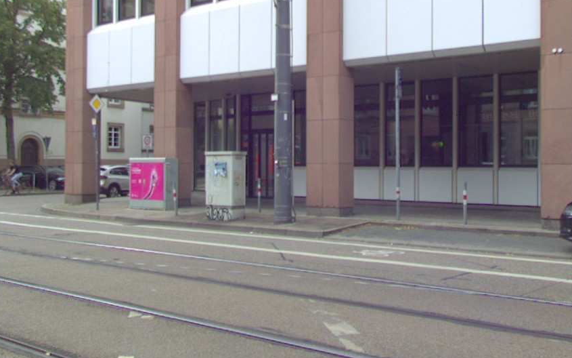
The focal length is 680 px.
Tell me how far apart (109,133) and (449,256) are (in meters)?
45.0

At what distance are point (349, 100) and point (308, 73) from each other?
1.27 meters

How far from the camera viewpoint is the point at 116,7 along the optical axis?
22.9 meters

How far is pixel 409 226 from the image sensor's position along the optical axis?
15211 millimetres

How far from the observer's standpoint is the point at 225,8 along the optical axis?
1939 centimetres

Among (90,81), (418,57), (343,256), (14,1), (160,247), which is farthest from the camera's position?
(14,1)

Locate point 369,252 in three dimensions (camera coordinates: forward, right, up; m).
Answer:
(11.81, 1.46, -1.23)

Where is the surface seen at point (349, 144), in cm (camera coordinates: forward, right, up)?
(1705, 162, 85)

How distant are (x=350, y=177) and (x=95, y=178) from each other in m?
10.8

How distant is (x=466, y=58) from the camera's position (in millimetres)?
15550

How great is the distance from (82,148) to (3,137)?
21.2m

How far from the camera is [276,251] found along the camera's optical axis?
12.0 meters

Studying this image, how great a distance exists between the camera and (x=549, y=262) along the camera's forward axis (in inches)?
421

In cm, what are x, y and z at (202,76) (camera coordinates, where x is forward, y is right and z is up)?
(1993, -249, 293)

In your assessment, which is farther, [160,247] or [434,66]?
[434,66]

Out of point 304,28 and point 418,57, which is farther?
point 304,28

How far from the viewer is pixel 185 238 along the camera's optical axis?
1422 cm

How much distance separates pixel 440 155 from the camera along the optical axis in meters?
21.1

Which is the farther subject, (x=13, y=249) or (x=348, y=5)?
(x=348, y=5)

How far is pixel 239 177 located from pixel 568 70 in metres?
7.83

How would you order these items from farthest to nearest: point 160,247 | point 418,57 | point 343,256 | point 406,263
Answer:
point 418,57
point 160,247
point 343,256
point 406,263

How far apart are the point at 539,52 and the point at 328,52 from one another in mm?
4984

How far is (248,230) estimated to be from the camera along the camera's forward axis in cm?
1554
